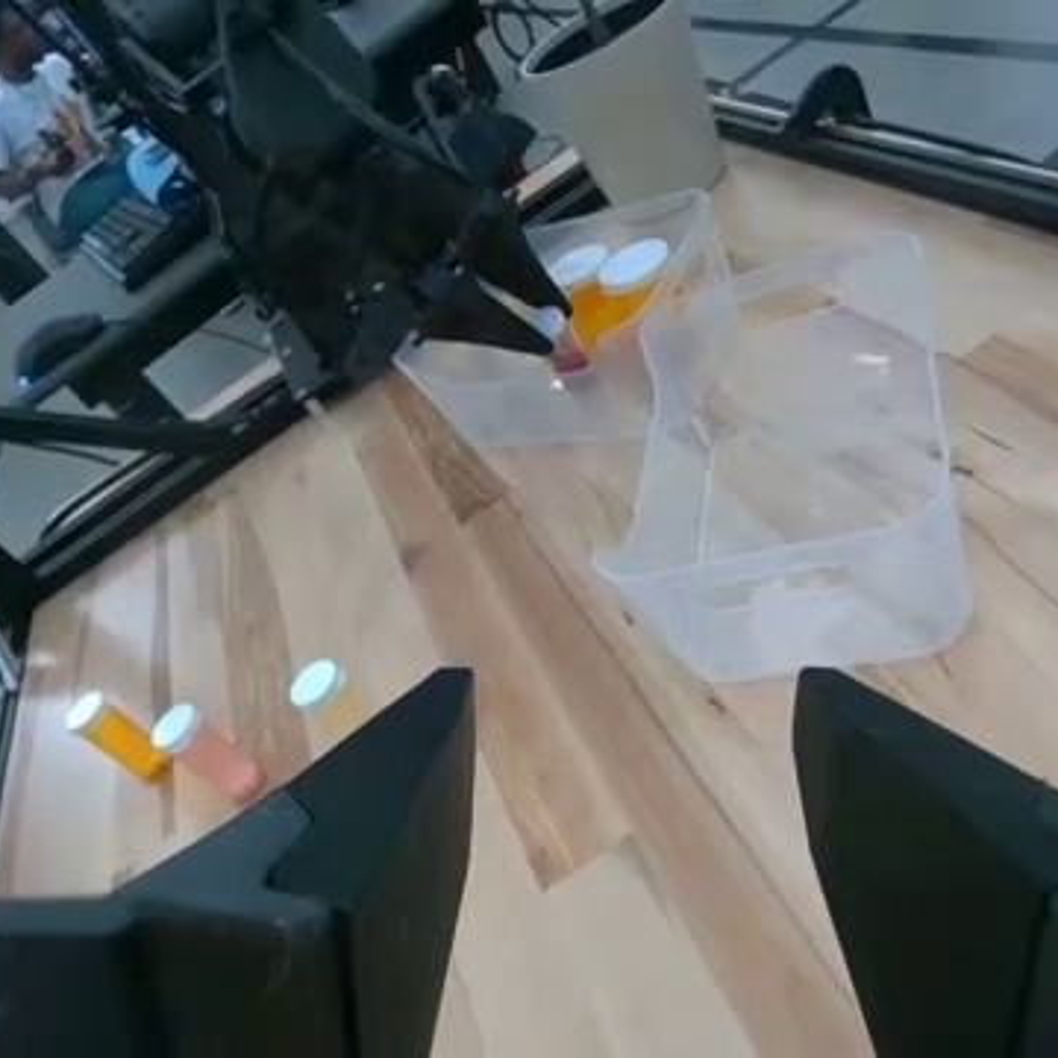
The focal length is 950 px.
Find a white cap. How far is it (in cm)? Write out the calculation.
Position in the image: (633, 265)
Edges: (601, 283), (669, 249)
Apparent size = √((669 - 601)² + (283 - 249)²) = 76 px
Actual size ≈ 4.5 cm
Depth = focal length · actual size / apparent size = 950 · 4.5 / 76 = 56.2 cm
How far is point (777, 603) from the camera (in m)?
0.364
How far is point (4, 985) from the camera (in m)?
0.037
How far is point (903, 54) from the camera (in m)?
2.520
